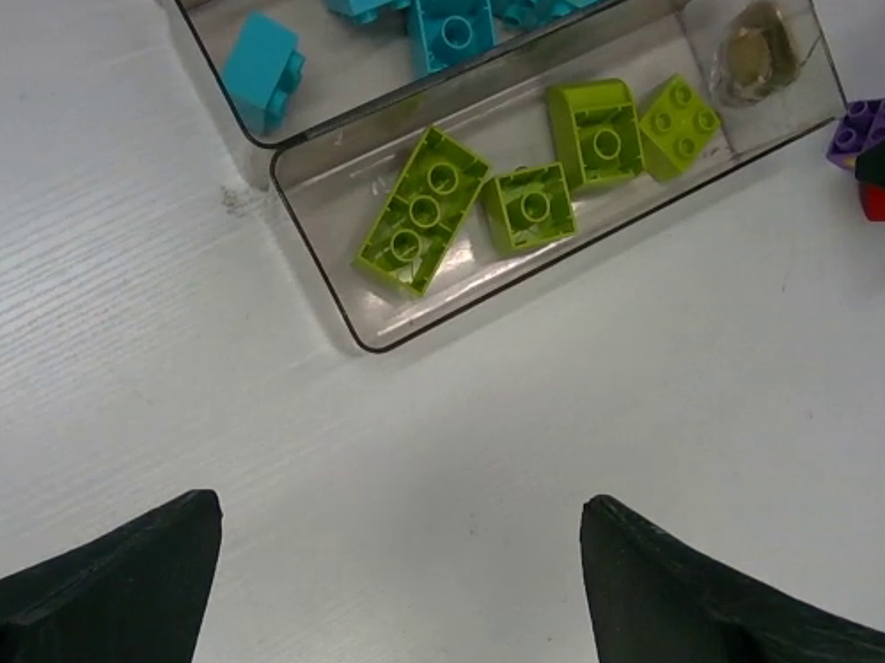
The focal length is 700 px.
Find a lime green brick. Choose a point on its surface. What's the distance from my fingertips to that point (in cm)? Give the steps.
Where the fingertips would meet: pixel (394, 508), depth ~ 14.9 cm
Lime green brick: pixel (430, 204), depth ~ 28.5 cm
Ahead = object depth - fingertip depth = 28.5 - 14.9 = 13.6 cm
Right of the fingertips ~ 0.9 cm
Down from the fingertips ~ -10.9 cm
Distance = sqrt(ahead**2 + right**2 + down**2) = sqrt(13.6**2 + 0.9**2 + (-10.9)**2) = 17.5 cm
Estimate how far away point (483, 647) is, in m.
0.330
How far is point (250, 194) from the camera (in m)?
0.288
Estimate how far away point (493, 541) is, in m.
0.327
